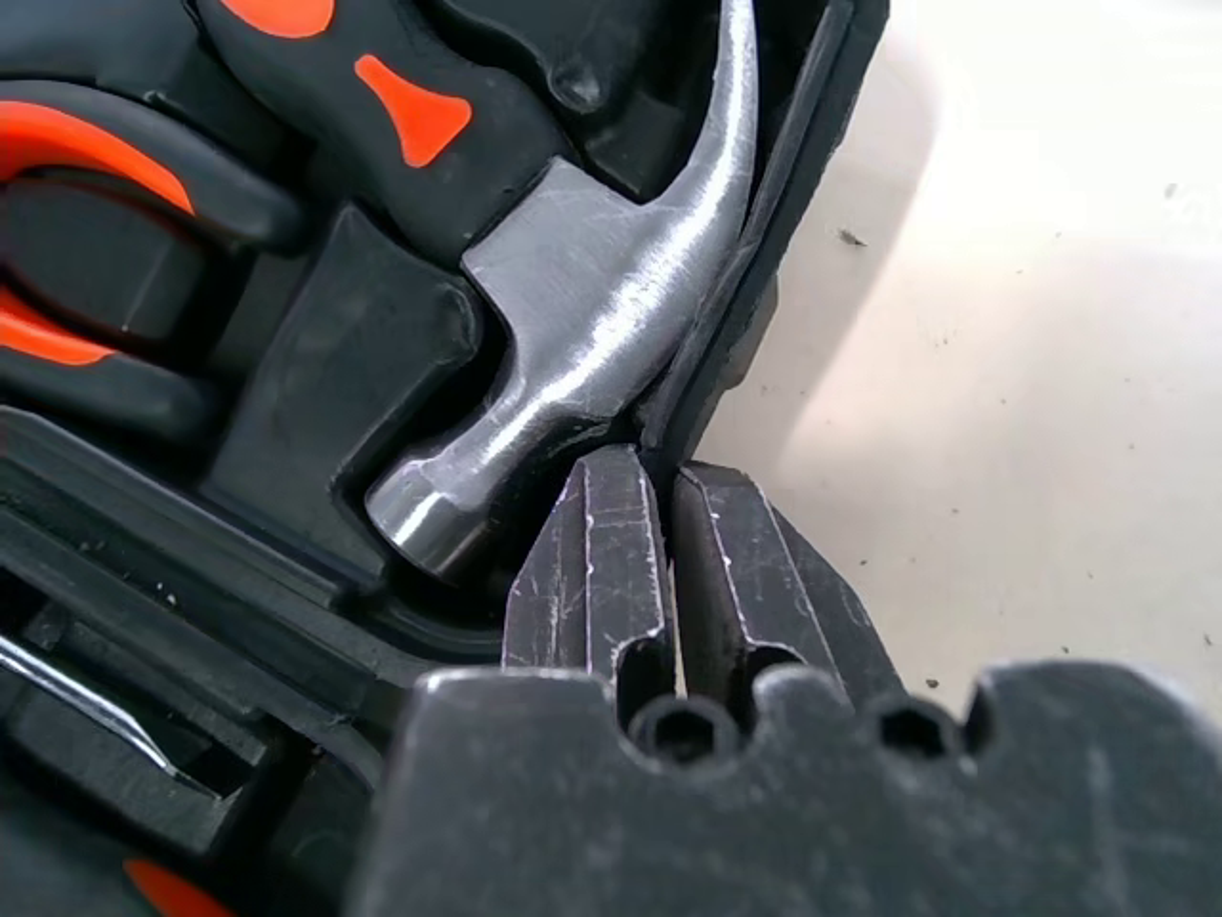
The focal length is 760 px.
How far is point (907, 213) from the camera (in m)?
0.12
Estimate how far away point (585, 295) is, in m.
0.09
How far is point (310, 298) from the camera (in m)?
0.10
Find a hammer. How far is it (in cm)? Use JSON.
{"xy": [596, 277], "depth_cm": 9.4}
